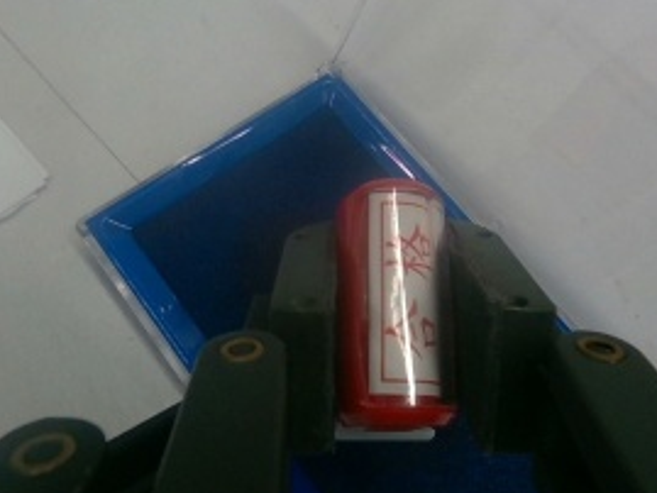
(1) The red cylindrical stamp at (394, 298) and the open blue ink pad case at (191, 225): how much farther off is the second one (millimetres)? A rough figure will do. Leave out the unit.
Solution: 52
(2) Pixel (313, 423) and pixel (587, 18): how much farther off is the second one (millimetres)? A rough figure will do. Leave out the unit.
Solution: 118
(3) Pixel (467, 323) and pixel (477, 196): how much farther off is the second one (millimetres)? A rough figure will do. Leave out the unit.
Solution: 84
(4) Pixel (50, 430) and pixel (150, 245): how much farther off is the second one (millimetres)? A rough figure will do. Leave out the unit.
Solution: 76
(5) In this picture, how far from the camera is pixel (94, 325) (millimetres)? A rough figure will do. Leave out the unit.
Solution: 144
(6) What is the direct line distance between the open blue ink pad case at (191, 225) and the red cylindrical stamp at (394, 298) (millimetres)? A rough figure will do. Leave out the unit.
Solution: 71
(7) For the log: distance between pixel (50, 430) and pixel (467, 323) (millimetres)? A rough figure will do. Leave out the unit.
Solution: 58
